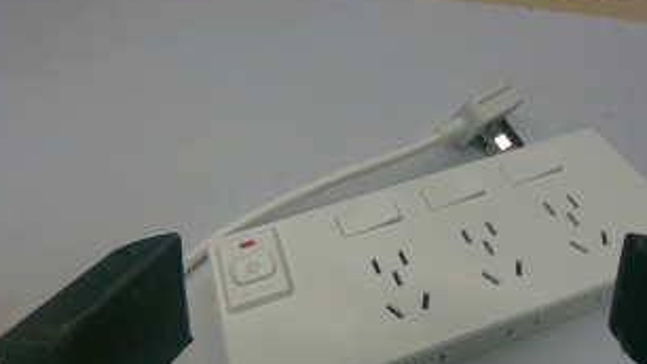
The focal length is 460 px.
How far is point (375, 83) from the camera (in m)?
0.324
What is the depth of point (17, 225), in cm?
26.1
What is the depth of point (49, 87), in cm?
34.6
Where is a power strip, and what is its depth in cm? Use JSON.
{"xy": [383, 284], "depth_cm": 19.5}
